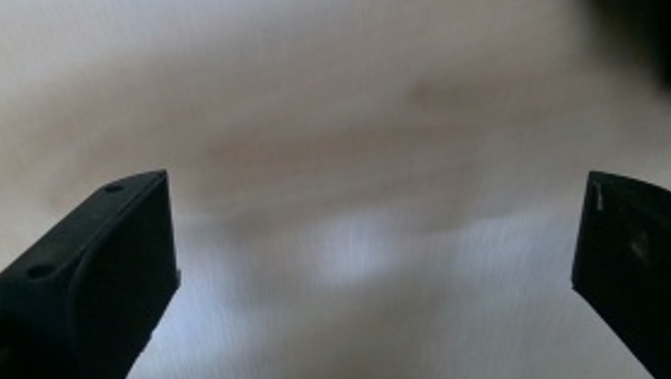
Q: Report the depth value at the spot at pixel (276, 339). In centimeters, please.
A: 13.3 centimeters
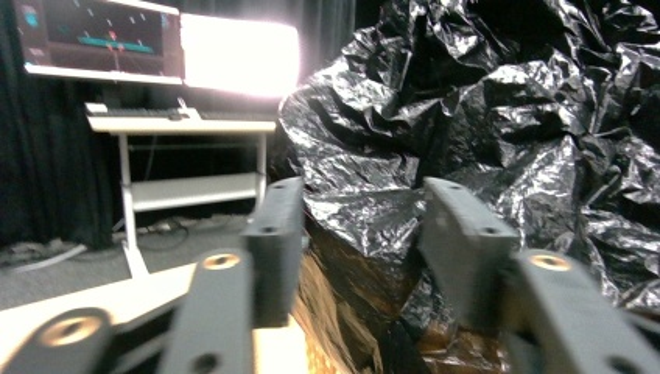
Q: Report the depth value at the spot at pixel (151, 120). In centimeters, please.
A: 144.1 centimeters
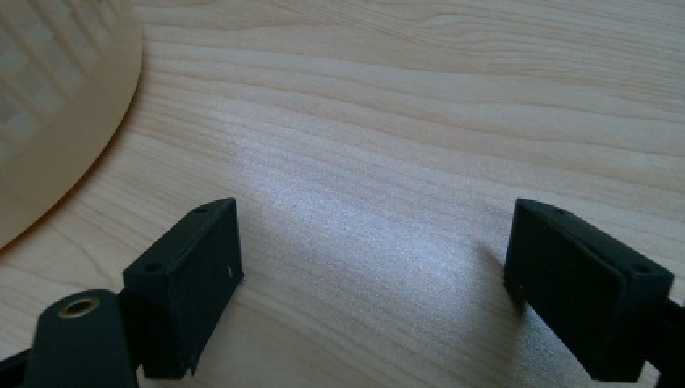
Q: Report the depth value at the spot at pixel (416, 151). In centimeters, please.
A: 12.6 centimeters
